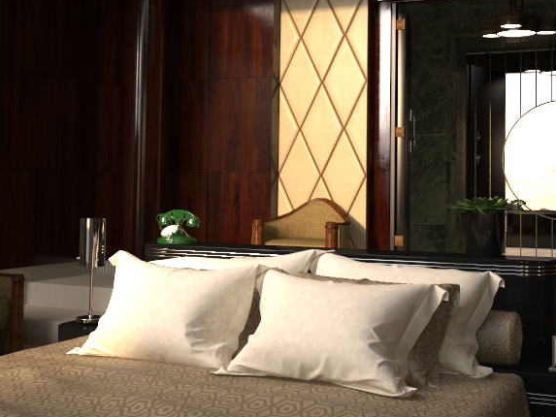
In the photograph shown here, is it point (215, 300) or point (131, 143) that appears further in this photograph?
point (131, 143)

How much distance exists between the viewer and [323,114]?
5.39 m

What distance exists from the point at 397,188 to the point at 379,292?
125 inches

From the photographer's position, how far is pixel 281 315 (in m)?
2.27

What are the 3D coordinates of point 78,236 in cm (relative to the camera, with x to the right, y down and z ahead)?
(-135, 18, 586)

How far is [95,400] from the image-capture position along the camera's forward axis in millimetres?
2016

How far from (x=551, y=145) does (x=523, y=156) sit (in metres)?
0.23

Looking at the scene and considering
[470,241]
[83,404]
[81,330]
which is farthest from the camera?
[81,330]

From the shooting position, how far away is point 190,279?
8.07 feet

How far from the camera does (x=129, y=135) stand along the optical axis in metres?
5.44

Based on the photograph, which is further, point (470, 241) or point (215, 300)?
point (470, 241)

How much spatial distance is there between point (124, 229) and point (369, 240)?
5.03 feet

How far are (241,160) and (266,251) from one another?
2.49 m

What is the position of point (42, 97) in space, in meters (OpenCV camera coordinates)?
(-1.50, -0.71, 5.48)

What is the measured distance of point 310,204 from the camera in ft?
17.4

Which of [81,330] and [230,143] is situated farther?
[230,143]

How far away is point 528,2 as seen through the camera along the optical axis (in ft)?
20.7

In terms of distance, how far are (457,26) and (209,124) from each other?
228 cm

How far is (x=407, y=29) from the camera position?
5.47 metres

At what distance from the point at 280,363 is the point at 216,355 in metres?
0.22

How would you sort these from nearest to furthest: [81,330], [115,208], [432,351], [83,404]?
1. [83,404]
2. [432,351]
3. [81,330]
4. [115,208]

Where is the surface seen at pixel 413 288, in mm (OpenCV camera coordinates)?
(357, 209, 2272)

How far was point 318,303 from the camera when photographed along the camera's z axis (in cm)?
226
